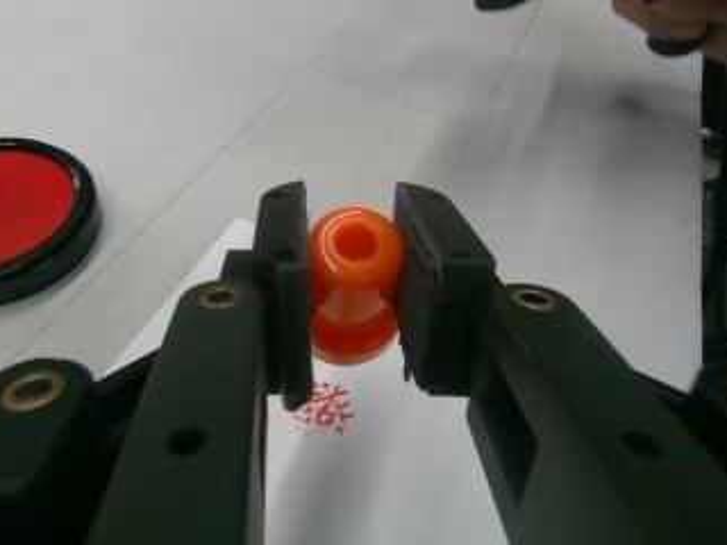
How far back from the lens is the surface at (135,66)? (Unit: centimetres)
about 23.1 centimetres

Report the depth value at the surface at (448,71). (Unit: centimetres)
about 27.6 centimetres

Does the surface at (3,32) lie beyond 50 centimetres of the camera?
no

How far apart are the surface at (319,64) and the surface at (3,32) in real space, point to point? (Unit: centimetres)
about 16.0 centimetres

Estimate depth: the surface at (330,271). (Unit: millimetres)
about 87 millimetres

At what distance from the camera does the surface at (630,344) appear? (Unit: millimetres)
about 185 millimetres

